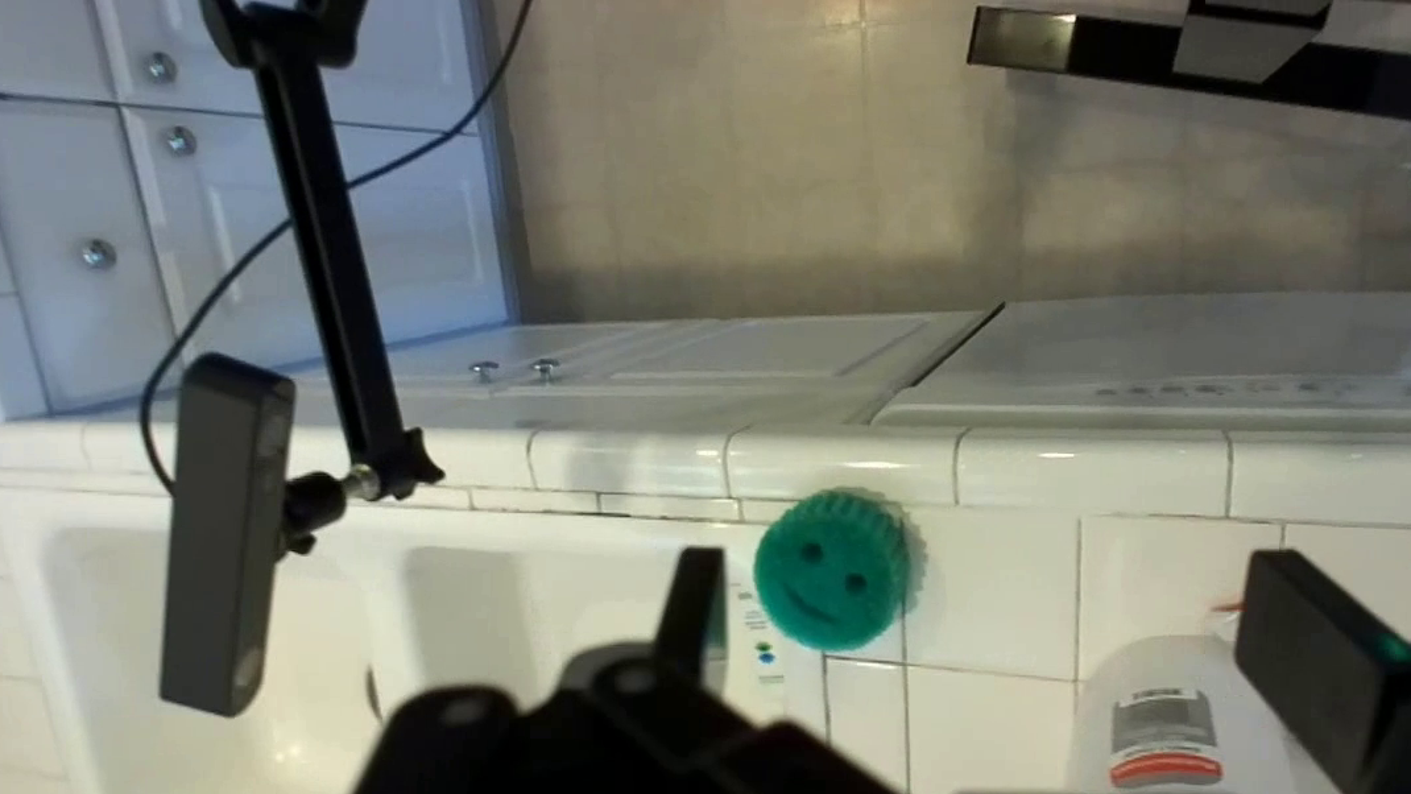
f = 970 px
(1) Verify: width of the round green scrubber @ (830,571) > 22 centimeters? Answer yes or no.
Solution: No.
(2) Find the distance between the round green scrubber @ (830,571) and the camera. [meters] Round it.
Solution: Somewhere near 0.61 meters.
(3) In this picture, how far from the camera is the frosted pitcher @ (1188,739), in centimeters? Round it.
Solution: 48 centimeters or so.
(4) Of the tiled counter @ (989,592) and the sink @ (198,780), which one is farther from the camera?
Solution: the sink
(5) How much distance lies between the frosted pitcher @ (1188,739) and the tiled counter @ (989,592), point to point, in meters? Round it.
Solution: 0.17 meters
